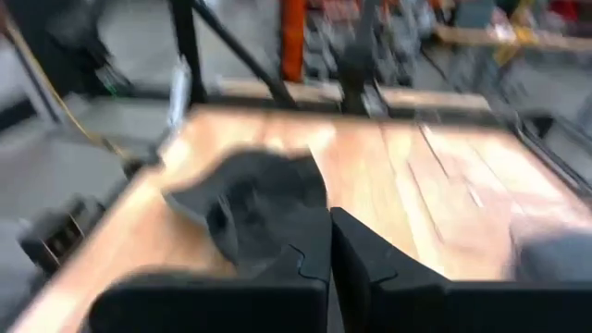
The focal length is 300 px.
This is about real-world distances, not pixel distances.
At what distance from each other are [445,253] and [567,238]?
6.61 inches

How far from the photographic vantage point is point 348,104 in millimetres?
679

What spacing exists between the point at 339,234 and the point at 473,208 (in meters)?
0.454

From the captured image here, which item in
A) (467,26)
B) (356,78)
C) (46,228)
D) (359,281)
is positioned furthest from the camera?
(467,26)

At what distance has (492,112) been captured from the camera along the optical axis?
692 mm

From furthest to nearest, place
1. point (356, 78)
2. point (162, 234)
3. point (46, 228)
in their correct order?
point (356, 78) > point (162, 234) > point (46, 228)

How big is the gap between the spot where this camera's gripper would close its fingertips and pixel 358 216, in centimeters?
33.3

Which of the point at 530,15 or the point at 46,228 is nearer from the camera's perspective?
the point at 46,228

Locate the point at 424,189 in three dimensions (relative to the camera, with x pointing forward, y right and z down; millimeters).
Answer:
(486, 207, 35)

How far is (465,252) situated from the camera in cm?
38.5

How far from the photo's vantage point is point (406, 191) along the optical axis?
18.97 inches

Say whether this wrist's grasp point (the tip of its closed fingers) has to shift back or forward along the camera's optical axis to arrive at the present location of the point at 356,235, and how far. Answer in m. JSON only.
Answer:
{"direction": "back", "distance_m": 0.030}

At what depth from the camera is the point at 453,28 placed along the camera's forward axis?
6.584ft

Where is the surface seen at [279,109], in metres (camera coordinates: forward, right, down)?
(0.689, -0.041, -0.134)

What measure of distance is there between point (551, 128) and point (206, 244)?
76.9cm

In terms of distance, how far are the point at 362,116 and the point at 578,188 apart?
15.95 inches

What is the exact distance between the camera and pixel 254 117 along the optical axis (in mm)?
664

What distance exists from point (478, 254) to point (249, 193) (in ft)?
1.033

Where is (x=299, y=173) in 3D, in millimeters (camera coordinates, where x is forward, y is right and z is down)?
(417, 2, 8)

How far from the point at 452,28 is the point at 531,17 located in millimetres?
602

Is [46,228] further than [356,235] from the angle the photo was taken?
Yes

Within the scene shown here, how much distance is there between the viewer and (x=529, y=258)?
0.782 feet

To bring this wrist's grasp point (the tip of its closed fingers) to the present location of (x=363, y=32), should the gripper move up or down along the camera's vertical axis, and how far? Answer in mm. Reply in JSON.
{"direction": "up", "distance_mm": 291}

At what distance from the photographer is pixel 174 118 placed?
0.616 metres

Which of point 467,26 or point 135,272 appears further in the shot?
point 467,26

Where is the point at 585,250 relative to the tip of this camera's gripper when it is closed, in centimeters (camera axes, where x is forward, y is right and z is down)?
(10.3, 19.7, 4.1)

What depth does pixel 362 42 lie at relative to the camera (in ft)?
1.964
